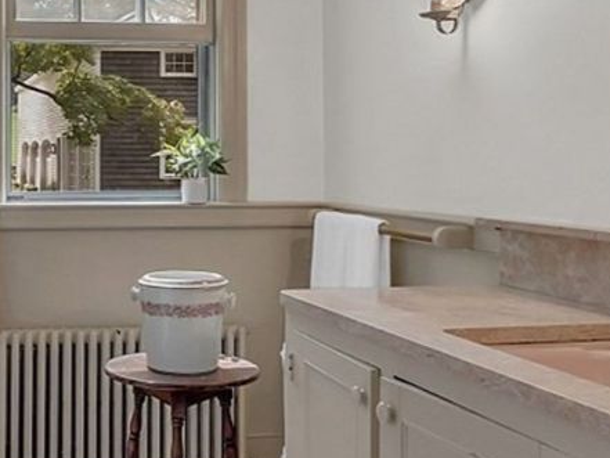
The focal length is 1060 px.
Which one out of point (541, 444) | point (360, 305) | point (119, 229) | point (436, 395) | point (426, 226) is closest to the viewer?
point (541, 444)

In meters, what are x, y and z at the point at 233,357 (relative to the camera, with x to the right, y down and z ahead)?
(-0.24, 0.43, 3.59)

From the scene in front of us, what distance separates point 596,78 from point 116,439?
2.11 m

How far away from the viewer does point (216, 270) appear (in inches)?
157

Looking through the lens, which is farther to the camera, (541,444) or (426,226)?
(426,226)

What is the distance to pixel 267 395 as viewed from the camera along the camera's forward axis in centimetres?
410

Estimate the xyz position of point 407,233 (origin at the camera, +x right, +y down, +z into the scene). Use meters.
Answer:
(0.30, 0.01, 3.29)

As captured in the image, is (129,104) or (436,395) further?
(129,104)

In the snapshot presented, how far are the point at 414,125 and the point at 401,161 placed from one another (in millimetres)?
141

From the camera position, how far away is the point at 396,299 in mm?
2645

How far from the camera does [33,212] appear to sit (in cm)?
369

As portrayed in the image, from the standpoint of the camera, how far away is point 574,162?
8.61 ft

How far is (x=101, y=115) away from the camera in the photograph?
3.89 metres

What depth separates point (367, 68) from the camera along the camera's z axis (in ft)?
12.2

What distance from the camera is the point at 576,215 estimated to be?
103 inches

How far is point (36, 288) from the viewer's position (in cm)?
377

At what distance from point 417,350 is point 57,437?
2046 millimetres

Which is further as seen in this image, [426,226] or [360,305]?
[426,226]

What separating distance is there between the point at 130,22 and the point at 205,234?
0.83 m

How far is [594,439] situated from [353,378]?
818 millimetres

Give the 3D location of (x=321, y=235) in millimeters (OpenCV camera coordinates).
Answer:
(52, 22, 3807)

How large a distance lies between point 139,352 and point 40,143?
0.85m

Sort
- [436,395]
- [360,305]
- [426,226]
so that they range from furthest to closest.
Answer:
1. [426,226]
2. [360,305]
3. [436,395]
